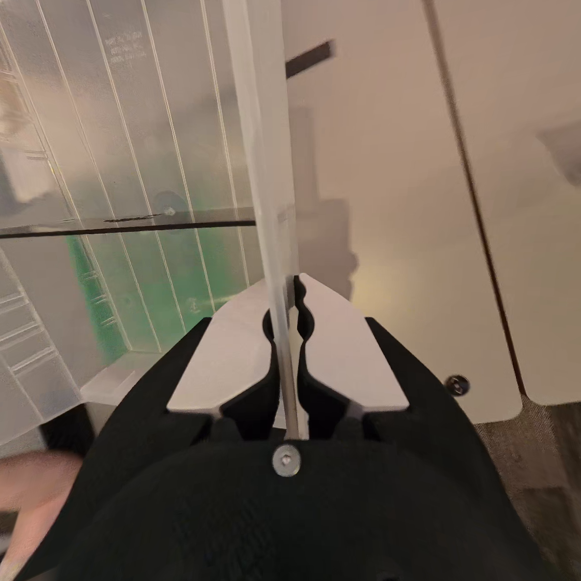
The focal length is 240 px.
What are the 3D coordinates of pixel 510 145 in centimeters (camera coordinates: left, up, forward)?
(-29.8, 19.6, 33.0)

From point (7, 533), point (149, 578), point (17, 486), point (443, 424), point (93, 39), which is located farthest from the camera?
point (7, 533)

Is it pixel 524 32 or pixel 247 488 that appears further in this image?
pixel 524 32

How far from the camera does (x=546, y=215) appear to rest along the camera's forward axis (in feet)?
1.094

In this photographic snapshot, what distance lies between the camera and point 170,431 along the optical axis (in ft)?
0.194

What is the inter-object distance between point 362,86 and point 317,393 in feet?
1.423

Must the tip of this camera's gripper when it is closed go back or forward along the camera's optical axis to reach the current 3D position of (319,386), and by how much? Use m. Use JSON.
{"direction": "back", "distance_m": 0.076}

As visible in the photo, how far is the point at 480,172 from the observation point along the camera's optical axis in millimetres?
335

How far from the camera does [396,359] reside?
0.078 metres

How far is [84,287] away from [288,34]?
44.0cm

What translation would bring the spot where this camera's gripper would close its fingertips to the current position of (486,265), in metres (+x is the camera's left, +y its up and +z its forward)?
(-0.277, 0.029, 0.197)

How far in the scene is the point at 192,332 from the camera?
8.9 cm

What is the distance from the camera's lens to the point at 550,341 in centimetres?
34.8

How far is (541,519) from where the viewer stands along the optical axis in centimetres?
100.8

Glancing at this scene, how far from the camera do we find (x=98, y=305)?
0.206 m

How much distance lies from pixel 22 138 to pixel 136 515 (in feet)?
0.757

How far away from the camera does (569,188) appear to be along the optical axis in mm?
327

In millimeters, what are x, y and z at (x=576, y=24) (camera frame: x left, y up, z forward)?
(-360, 335, 307)

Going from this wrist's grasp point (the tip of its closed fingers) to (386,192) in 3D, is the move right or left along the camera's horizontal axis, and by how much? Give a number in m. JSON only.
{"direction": "right", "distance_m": 0.141}

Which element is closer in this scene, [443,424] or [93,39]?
[443,424]

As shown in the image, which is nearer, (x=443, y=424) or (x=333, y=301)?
(x=443, y=424)

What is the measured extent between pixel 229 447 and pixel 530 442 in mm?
1483

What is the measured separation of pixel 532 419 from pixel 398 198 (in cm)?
121.8

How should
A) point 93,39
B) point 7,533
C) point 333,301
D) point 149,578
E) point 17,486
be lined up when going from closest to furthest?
point 149,578 < point 333,301 < point 93,39 < point 17,486 < point 7,533

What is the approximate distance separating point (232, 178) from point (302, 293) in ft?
0.292

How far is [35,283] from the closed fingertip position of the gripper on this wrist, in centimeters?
18.5

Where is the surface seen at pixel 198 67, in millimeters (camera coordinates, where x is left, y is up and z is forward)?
(48, 116, 127)
